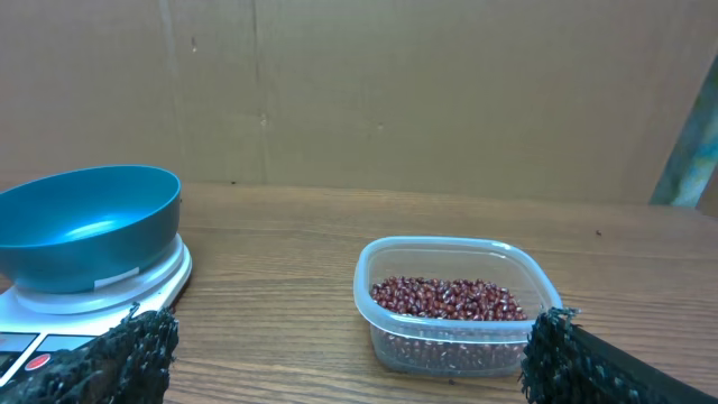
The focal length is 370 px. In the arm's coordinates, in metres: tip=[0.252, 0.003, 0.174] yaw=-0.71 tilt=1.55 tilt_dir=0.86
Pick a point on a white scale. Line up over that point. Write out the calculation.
White scale: pixel (51, 323)
Going straight down, the gripper lands: below the picture
Gap right in the picture ~ -0.253 m
Gap up in the picture ~ 0.157 m
Picture right, in the arm's axes = (cos(yaw), sin(yaw)) = (cos(-0.71), sin(-0.71)) = (0.758, -0.652)
Picture up, in the arm's axes = (-sin(yaw), cos(yaw)) = (0.652, 0.758)
Move = gap right * picture right + gap up * picture up = -0.253 * (0.758, -0.652) + 0.157 * (0.652, 0.758) = (-0.089, 0.284) m
Target = tip + move = (0.252, 0.003) + (-0.089, 0.284) = (0.163, 0.287) m
Distance to move = sqrt((-0.089)**2 + 0.284**2) = 0.298 m
Lined up already (within 0.02 m)? 0.298 >= 0.02, so no
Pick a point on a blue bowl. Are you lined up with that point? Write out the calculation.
Blue bowl: pixel (91, 218)
Going straight down, the gripper lands: below the picture
Gap right in the picture ~ -0.292 m
Gap up in the picture ~ 0.281 m
Picture right, in the arm's axes = (cos(yaw), sin(yaw)) = (cos(-0.71), sin(-0.71)) = (0.758, -0.652)
Picture up, in the arm's axes = (-sin(yaw), cos(yaw)) = (0.652, 0.758)
Move = gap right * picture right + gap up * picture up = -0.292 * (0.758, -0.652) + 0.281 * (0.652, 0.758) = (-0.038, 0.403) m
Target = tip + move = (0.252, 0.003) + (-0.038, 0.403) = (0.214, 0.406) m
Distance to move = sqrt((-0.038)**2 + 0.403**2) = 0.405 m
Lined up (within 0.02 m)? 0.405 >= 0.02, so no
